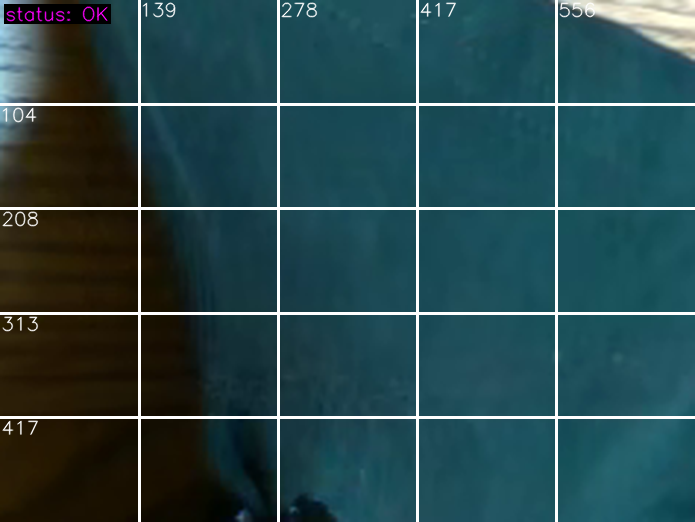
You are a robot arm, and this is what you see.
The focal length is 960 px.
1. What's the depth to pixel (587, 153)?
about 18.3 cm
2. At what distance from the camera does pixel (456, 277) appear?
about 17.8 cm
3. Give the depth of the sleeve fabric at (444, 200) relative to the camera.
about 17.4 cm
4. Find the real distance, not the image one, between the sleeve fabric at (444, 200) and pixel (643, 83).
about 4.6 cm
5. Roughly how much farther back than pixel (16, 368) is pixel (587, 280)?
about 4.1 cm
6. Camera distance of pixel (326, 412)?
about 17.5 cm
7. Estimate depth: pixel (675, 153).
about 19.0 cm
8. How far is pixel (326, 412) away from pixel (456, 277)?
about 3.4 cm
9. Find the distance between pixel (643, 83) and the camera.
about 18.4 cm
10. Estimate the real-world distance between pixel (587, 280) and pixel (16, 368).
about 10.8 cm
